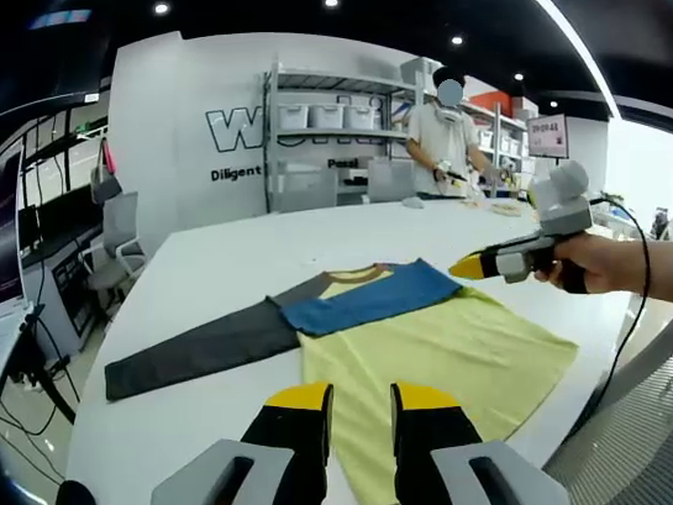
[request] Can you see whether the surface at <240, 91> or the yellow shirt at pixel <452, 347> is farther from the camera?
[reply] The surface at <240, 91>
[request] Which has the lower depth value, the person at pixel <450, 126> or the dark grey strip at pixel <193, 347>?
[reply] The dark grey strip
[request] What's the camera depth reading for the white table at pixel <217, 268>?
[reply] Approximately 60.0 centimetres
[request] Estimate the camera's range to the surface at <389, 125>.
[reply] Approximately 291.8 centimetres
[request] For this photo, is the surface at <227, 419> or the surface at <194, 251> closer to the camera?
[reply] The surface at <227, 419>
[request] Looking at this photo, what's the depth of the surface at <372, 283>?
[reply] Approximately 49.5 centimetres
